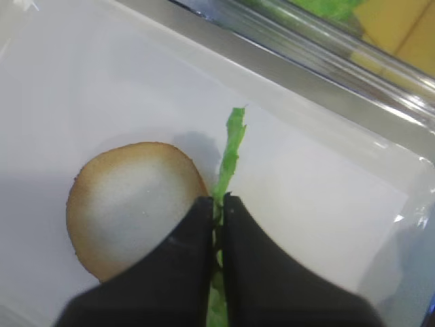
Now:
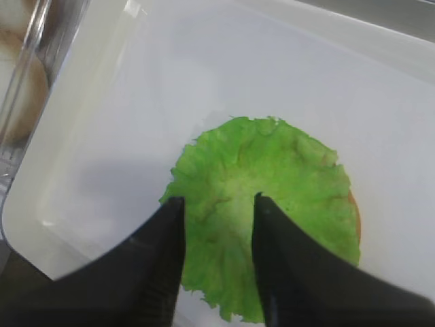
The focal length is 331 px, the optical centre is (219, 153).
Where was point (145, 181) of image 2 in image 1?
[15, 183]
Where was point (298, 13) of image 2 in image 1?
[179, 43]
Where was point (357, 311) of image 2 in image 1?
on the gripper
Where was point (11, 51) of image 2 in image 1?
out of view
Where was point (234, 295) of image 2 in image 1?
hidden
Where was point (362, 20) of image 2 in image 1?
[229, 58]
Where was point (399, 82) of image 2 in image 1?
[252, 111]
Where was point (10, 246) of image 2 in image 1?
out of view
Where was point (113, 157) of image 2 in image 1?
out of view
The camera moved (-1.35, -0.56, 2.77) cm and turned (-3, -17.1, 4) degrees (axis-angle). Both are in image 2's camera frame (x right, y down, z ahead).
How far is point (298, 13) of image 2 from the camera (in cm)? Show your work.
Same point in image 1: (179, 43)
Lens distortion: small
Corrected for the turn = (179, 43) rotated by (3, 17.1, -4) degrees = (270, 22)
Disparity in x = 270 - 298 = -28 px
Pixels from centre = 270 - 219 = 51 px
Depth = (focal length * move right - pixels from centre * move ahead) / disparity = (331 * (-1.35) - 51 * 2.77) / (-28) = (-446.85 - 141.27) / (-28) = -588.12 / (-28) = 21.0 cm
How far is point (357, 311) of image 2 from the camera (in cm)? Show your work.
Same point in image 1: it moves with the camera, so can't triangulate
Depth by eye: about 5.1 cm
